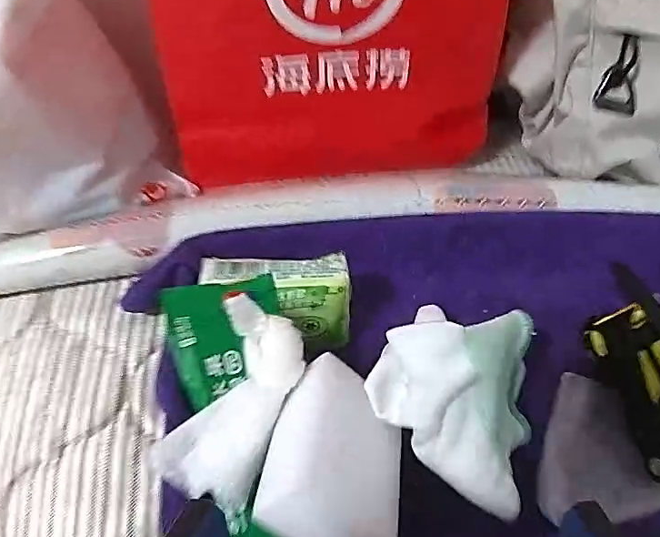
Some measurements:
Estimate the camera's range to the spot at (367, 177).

374 millimeters or so.

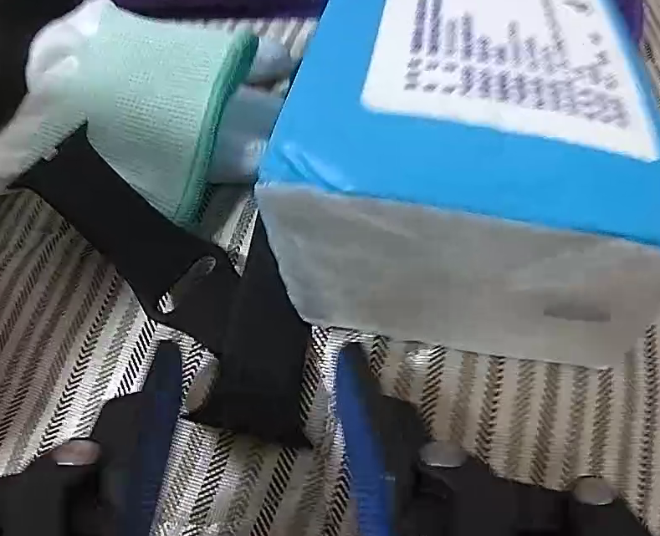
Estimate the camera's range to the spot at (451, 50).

106 millimeters or so.

